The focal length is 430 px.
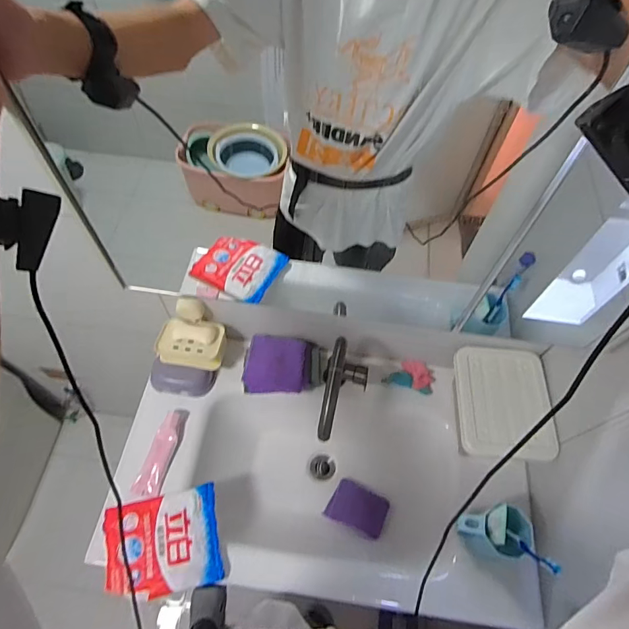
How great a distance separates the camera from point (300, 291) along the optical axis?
1.095 meters

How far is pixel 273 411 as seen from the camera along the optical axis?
3.330 ft

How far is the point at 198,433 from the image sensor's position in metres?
0.908

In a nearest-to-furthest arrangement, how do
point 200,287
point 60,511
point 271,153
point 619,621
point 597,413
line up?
point 619,621 → point 597,413 → point 200,287 → point 60,511 → point 271,153

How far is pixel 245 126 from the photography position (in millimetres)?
2062

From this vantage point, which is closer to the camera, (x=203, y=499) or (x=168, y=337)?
(x=203, y=499)

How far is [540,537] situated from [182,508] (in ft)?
2.215

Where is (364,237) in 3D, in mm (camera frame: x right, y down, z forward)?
(121, -187, 1053)

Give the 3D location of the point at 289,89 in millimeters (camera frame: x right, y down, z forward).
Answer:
(-46, -409, 786)

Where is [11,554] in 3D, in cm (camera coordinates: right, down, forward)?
(-105.3, 83.6, 150.4)

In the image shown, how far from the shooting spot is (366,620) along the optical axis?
1.433m

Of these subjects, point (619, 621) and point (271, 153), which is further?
point (271, 153)

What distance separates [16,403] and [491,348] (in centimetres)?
150.1

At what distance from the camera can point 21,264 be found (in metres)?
0.377

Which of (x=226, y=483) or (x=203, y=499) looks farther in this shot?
(x=226, y=483)

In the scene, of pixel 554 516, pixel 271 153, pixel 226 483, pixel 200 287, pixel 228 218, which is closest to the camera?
pixel 554 516

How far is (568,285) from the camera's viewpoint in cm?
66.2

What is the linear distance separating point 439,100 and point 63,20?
1.882ft

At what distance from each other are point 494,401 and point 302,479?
1.502ft

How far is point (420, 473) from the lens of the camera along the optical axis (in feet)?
3.058

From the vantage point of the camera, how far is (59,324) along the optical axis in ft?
4.217

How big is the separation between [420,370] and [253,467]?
0.430 m

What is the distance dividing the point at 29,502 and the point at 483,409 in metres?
1.612
